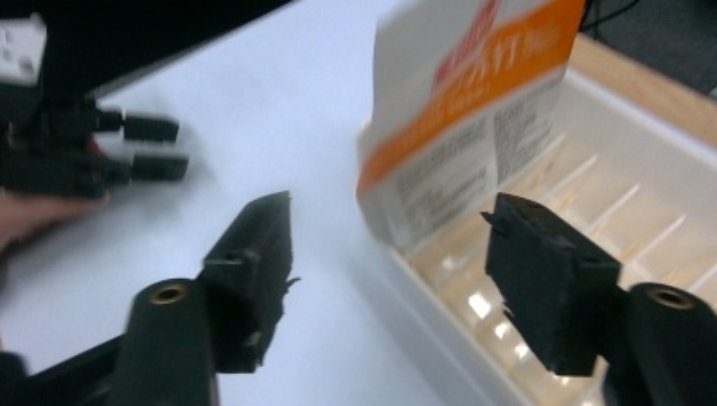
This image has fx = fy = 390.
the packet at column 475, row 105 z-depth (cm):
18.0
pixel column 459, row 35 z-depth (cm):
15.2
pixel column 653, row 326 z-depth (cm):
6.0
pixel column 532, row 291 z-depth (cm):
8.1
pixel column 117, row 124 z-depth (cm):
30.9
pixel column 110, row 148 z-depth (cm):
35.1
